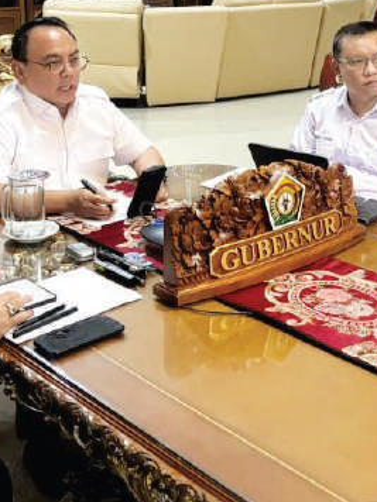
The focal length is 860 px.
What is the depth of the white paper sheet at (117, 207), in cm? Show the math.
Edges: (71, 217), (131, 198)
Physical span ~ 17.2 cm
Apparent span = sqrt((131 - 71)**2 + (217 - 198)**2) = 63 px
Depth = focal length * physical span / apparent span = 860 * 17.2 / 63 = 234.8 cm
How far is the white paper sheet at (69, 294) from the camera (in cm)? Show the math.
Edges: (6, 338), (133, 289)
Physical span ~ 27.9 cm
Apparent span = sqrt((133 - 6)**2 + (338 - 289)**2) = 136 px
Depth = focal length * physical span / apparent span = 860 * 27.9 / 136 = 176.4 cm
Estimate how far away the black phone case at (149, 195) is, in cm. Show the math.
Edges: (156, 165), (134, 218)
Physical span ~ 15.1 cm
Apparent span = sqrt((156 - 134)**2 + (218 - 165)**2) = 57 px
Depth = focal length * physical span / apparent span = 860 * 15.1 / 57 = 227.8 cm
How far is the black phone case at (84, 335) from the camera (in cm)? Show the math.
Edges: (36, 351), (119, 321)
Physical span ~ 15.9 cm
Apparent span = sqrt((119 - 36)**2 + (351 - 321)**2) = 88 px
Depth = focal length * physical span / apparent span = 860 * 15.9 / 88 = 155.4 cm
